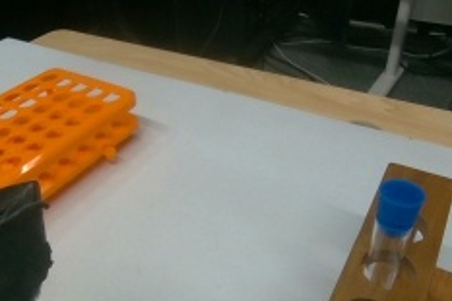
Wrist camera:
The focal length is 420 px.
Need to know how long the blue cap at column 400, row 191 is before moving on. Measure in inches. Lengthwise, the blue cap at column 400, row 191 comes in at around 0.9 inches.
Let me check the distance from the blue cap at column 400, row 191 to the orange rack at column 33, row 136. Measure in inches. Measured in 3D, the distance from the blue cap at column 400, row 191 to the orange rack at column 33, row 136 is 11.4 inches.
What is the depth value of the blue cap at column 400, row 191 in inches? The z-distance from the camera to the blue cap at column 400, row 191 is 6.3 inches.
